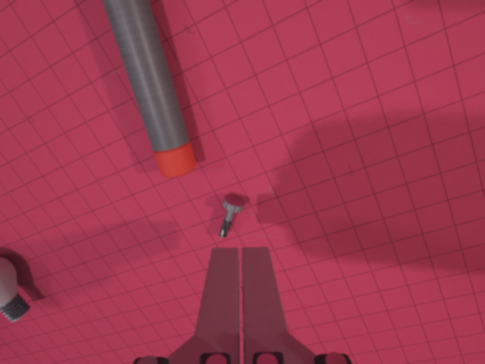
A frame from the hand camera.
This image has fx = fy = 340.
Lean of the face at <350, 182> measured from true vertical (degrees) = 90
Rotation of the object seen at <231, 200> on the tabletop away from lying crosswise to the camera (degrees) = 73
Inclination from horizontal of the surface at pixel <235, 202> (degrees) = 89
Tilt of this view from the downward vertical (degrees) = 27
